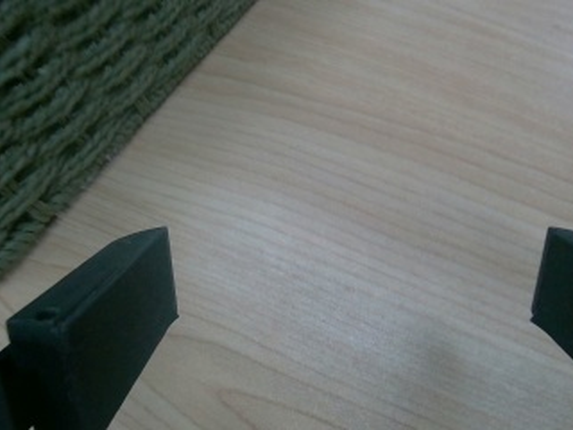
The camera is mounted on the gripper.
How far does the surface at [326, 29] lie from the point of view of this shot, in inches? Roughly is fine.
8 inches.

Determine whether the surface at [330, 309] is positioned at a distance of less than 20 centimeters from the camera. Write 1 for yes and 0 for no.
1

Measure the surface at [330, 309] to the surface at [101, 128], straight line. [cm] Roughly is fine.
11 centimeters.

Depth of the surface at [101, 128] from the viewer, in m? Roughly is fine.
0.15 meters.

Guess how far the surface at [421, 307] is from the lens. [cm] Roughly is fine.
13 centimeters.

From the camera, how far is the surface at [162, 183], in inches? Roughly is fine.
6 inches.

